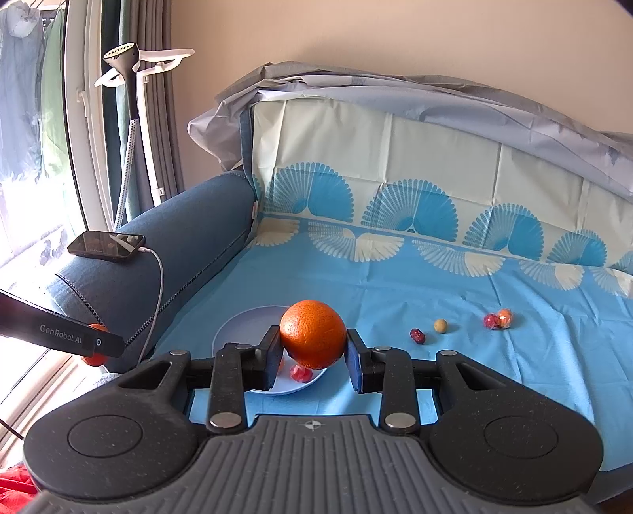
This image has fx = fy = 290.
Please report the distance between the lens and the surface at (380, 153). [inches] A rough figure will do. Around 29 inches.
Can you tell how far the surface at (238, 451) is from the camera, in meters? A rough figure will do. Around 0.05 meters.
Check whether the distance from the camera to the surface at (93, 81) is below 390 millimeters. Nope.
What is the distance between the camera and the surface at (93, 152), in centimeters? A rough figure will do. Around 88 centimeters.
